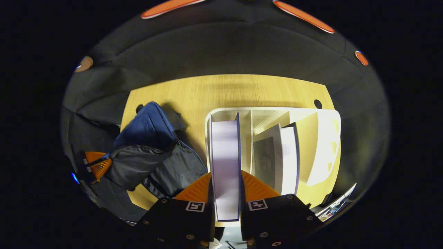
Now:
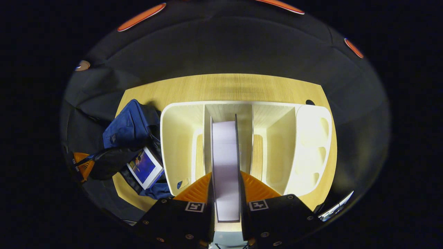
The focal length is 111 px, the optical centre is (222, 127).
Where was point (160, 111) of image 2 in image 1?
[179, 114]
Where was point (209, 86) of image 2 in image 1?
[228, 87]
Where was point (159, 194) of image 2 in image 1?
hidden
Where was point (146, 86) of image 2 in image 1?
[156, 86]
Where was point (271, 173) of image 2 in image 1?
hidden
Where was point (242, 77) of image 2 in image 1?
[257, 78]
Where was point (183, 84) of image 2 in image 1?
[199, 85]
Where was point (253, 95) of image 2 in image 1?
[270, 95]
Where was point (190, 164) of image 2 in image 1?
hidden
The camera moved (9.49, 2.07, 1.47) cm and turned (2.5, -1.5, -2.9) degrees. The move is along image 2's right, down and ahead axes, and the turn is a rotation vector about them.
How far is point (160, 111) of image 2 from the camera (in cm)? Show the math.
Same point in image 1: (179, 114)
Lens distortion: too large to triangulate
Depth ≈ 40.4 cm
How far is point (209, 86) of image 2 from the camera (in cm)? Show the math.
Same point in image 1: (228, 87)
Lens distortion: too large to triangulate
Depth ≈ 41.7 cm
